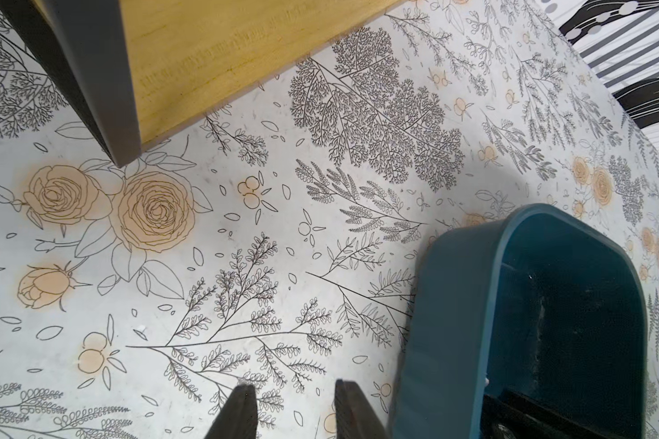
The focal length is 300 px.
Input: Find which of the floral cloth at pixel 75,296 and the dark teal storage box at pixel 529,305 is closer to the robot's fingertips.
Output: the floral cloth
